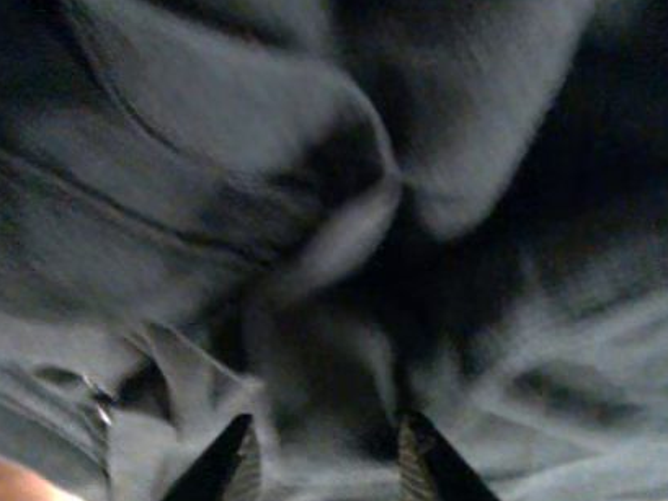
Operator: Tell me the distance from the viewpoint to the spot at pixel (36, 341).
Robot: About 126mm.
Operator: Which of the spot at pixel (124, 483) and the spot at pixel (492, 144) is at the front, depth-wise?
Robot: The spot at pixel (492, 144) is nearer the lens.
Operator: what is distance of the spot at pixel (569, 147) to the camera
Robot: Close to 106mm.
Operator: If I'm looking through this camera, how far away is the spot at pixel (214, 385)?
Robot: 132mm or so.
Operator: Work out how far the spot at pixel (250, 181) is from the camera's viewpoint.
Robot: I'd estimate 107mm.
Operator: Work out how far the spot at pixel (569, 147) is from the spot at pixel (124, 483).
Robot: I get 180mm.
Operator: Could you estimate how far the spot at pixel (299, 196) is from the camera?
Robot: I'd estimate 108mm.
